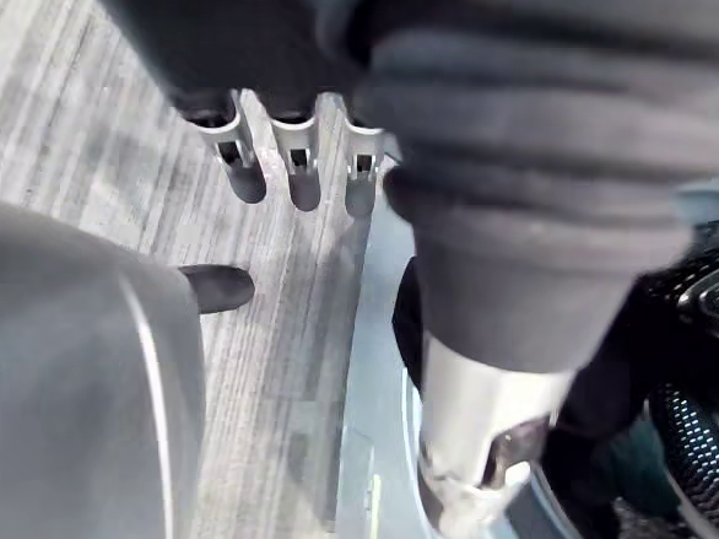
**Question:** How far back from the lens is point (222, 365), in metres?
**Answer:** Approximately 0.538 metres.

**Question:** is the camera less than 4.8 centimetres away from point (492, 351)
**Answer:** no

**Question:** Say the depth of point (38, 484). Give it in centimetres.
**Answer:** Depth: 9.8 centimetres.

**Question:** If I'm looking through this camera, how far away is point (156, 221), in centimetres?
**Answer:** The depth is 52.3 centimetres.

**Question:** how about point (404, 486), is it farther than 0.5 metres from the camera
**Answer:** no

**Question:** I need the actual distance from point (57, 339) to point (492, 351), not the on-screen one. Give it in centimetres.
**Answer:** ~12.8 centimetres

